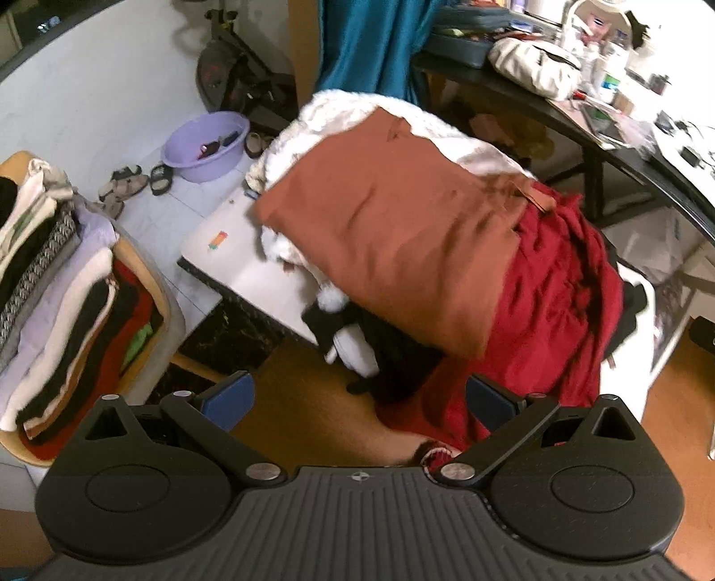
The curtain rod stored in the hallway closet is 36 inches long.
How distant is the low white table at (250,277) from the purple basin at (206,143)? I'd say 1338 mm.
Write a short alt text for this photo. A robot gripper faces a low white table heaped with clothes in a cluttered room.
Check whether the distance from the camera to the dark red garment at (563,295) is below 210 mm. nope
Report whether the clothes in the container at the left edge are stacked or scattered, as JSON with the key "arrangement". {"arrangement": "stacked"}
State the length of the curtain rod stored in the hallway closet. The curtain rod in the hallway closet is 36 inches long.
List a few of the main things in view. clothes, white table, basin, shoes, dark desk, curtain
